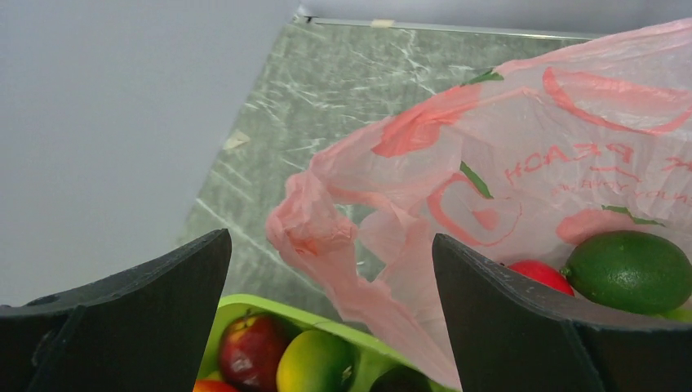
> Determine where the red apple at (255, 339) lies with respect to the gripper's fingertips, reporting x, y, z in centimeters with camera axes x right, y down, z forward.
(-7.7, 11.4, 17.7)
